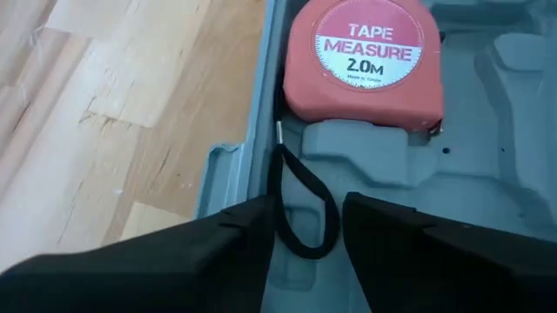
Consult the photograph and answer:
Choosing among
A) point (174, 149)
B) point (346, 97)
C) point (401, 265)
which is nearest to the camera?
point (401, 265)

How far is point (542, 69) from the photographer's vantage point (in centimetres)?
10.7

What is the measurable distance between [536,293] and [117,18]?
0.18 m

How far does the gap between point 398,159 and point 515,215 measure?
0.159 ft

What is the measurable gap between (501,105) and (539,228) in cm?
4.7

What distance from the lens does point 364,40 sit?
0.10 m

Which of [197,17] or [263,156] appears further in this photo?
[197,17]

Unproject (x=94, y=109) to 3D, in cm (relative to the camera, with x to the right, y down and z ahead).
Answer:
(-8.6, -2.2, 13.1)

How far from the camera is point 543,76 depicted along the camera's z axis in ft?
0.35

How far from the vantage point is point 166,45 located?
13.4 centimetres

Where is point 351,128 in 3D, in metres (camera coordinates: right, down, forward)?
(0.027, -0.011, 0.105)

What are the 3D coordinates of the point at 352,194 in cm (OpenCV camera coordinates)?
(2.5, 1.2, 9.7)

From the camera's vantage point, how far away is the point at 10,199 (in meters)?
0.12

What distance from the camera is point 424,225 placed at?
6.4cm

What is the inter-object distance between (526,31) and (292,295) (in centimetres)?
14.3

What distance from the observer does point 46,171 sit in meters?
0.13

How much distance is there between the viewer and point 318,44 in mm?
106

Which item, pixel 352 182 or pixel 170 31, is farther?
pixel 170 31

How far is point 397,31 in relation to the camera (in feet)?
0.34

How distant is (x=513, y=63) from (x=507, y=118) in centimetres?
2.2

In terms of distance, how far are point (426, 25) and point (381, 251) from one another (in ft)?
0.28

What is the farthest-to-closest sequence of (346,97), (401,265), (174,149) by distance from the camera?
(174,149) > (346,97) > (401,265)
